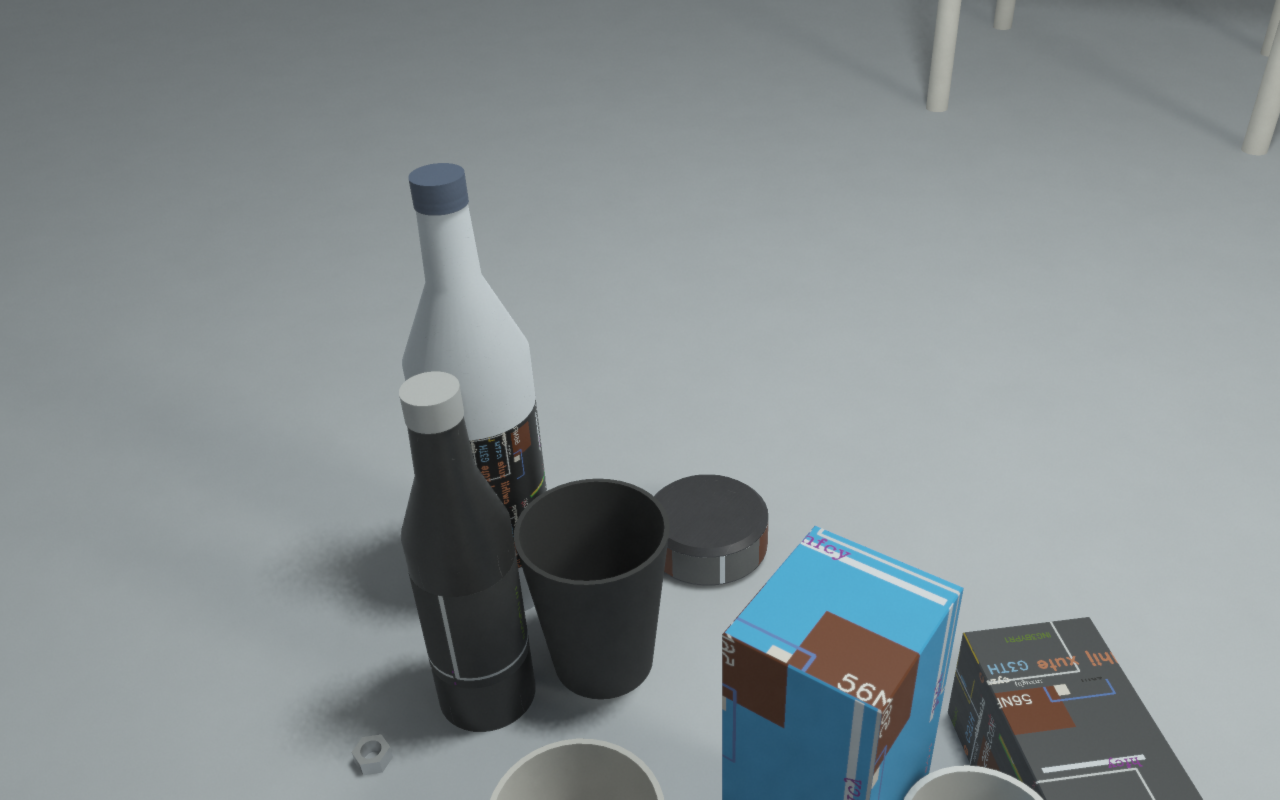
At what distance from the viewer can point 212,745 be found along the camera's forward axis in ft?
2.111

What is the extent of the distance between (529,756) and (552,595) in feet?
0.313

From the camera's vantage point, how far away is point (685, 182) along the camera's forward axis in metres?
1.271

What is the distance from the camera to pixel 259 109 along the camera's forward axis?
5.042 ft

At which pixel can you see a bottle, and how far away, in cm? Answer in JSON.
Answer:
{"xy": [462, 566], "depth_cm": 56.4}

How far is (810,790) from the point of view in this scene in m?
0.457

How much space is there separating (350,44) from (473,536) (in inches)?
56.31

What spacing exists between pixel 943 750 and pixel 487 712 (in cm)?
26.6

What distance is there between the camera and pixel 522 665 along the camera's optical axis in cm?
63.4

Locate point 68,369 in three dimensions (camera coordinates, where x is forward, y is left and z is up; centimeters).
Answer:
(99.3, 53.0, 2.8)

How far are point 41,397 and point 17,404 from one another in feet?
0.065

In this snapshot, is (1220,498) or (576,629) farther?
(1220,498)

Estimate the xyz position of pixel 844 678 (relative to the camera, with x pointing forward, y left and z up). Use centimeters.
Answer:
(41.7, -8.0, -10.8)

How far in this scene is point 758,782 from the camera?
479 millimetres

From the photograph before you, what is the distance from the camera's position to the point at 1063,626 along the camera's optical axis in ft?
1.963

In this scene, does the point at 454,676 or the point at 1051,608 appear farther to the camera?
the point at 1051,608

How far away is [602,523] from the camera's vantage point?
668 mm

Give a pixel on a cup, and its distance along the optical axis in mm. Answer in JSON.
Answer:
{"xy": [603, 613], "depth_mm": 601}

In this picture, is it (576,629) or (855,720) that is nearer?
(855,720)
